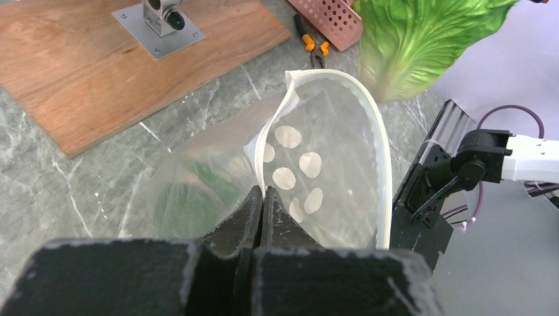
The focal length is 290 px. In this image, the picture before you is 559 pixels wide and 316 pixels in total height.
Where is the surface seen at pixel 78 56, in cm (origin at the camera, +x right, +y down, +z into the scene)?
(-26.8, -13.8, 37.6)

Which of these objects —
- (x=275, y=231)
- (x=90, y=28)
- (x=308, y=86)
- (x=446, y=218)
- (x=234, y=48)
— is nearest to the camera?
(x=275, y=231)

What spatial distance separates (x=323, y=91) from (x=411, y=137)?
457 millimetres

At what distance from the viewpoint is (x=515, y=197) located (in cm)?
67.4

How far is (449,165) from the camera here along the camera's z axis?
0.51 meters

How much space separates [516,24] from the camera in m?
0.57

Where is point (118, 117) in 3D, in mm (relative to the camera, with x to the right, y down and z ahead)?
(-206, -55, 365)

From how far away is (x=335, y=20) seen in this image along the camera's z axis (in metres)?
0.57

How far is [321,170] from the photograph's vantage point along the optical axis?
25.0cm

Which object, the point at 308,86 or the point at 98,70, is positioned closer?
the point at 308,86

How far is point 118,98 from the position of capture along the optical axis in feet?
1.23

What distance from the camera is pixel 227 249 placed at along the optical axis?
0.07 metres

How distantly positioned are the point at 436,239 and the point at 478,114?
15.78 inches

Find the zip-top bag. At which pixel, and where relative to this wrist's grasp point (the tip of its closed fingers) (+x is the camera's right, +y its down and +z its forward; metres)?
(310,164), offset (0.034, -0.013, 0.103)

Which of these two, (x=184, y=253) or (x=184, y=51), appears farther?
(x=184, y=51)

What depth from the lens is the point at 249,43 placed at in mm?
511

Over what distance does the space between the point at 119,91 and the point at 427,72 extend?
371mm
